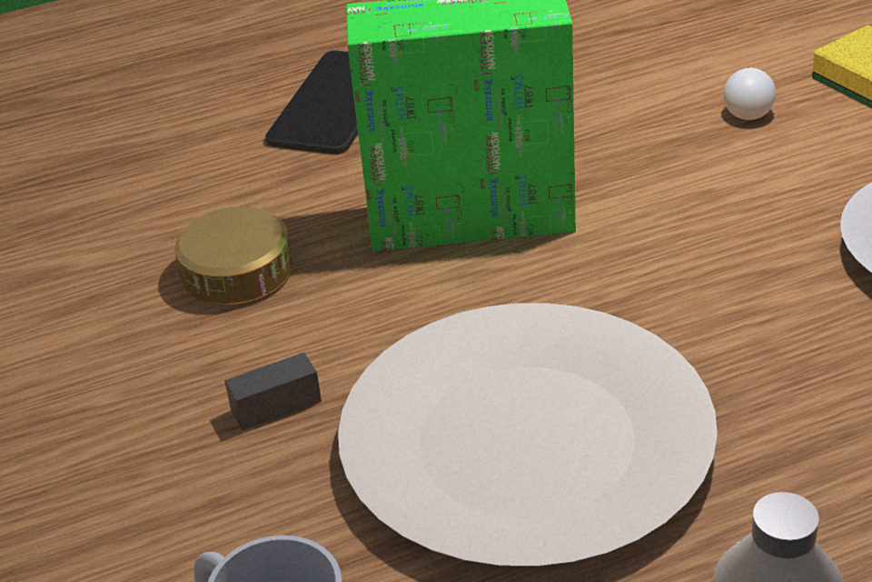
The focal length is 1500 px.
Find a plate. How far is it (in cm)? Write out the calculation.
Position in the image: (527, 434)
Endpoints: (338, 434), (717, 434)
Size in the image = 717 − 338 = 379 px
Real size ≈ 24.1 cm
Depth = focal length × real size / size in the image = 1500 × 24.1 / 379 = 95.4 cm
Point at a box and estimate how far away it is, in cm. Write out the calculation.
Position in the image: (463, 118)
Endpoints: (358, 127), (573, 107)
Size in the image = √((573 − 358)² + (127 − 107)²) = 216 px
Real size ≈ 15.6 cm
Depth = focal length × real size / size in the image = 1500 × 15.6 / 216 = 108.3 cm
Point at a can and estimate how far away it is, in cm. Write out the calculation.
Position in the image: (233, 255)
Endpoints: (178, 265), (290, 246)
Size in the image = √((290 − 178)² + (265 − 246)²) = 114 px
Real size ≈ 8.3 cm
Depth = focal length × real size / size in the image = 1500 × 8.3 / 114 = 109.2 cm
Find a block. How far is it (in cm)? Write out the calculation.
Position in the image: (272, 390)
Endpoints: (230, 406), (317, 374)
Size in the image = √((317 − 230)² + (406 − 374)²) = 93 px
Real size ≈ 6.1 cm
Depth = focal length × real size / size in the image = 1500 × 6.1 / 93 = 98.4 cm
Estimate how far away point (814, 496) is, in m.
0.923
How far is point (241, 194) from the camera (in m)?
1.226
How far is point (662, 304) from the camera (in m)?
1.078
